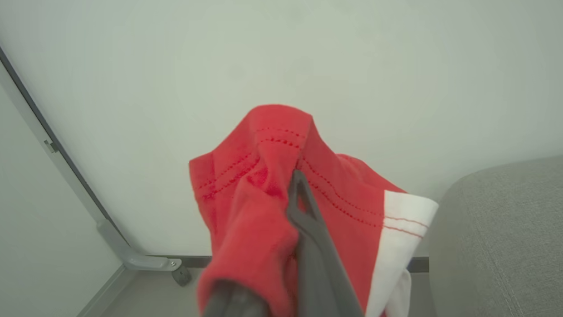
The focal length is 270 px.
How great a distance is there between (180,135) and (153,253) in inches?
20.36

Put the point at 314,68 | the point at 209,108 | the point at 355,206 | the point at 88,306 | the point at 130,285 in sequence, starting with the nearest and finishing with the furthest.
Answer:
the point at 355,206 < the point at 314,68 < the point at 209,108 < the point at 88,306 < the point at 130,285

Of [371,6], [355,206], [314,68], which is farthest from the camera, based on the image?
[314,68]

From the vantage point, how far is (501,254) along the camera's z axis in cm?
27.6

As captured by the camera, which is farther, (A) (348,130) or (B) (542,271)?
(A) (348,130)

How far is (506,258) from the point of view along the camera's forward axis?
26.9 cm

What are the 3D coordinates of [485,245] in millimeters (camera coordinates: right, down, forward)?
(236, 101, 298)

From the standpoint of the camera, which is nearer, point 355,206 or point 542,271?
point 355,206

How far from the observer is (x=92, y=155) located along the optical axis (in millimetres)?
766

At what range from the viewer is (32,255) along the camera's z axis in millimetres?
677

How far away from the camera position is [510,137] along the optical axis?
0.427 metres

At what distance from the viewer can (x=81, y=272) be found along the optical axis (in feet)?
2.548

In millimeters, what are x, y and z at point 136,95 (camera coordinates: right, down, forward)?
(-320, -138, 618)

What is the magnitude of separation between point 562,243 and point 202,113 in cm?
59.1

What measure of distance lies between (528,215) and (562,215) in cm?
3.0

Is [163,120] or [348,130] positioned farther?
[163,120]

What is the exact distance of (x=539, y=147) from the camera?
1.377 feet

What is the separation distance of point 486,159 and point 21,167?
1.030 meters

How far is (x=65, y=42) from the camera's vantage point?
1.971 ft

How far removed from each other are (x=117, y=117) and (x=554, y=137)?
869 mm

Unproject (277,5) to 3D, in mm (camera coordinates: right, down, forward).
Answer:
(-8, -244, 444)

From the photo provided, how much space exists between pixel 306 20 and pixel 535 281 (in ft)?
1.451

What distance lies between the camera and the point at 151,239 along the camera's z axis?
0.888m
